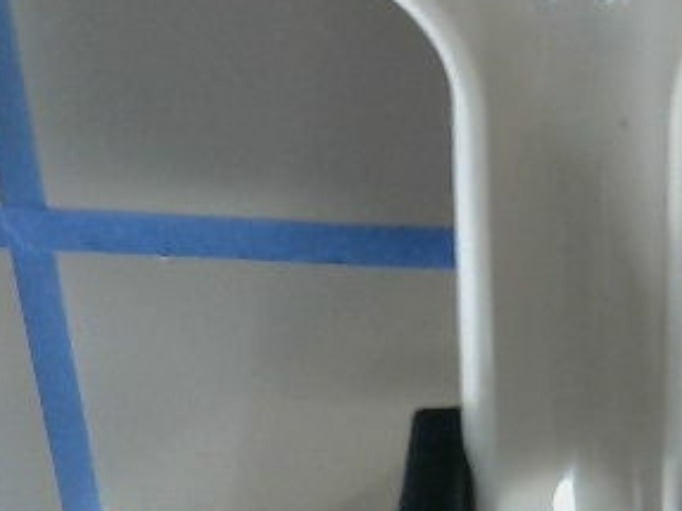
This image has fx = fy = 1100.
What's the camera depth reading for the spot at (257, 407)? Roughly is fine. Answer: 25 cm from the camera.
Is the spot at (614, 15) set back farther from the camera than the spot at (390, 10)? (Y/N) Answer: N
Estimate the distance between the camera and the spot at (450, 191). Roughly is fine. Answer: About 22 cm from the camera.
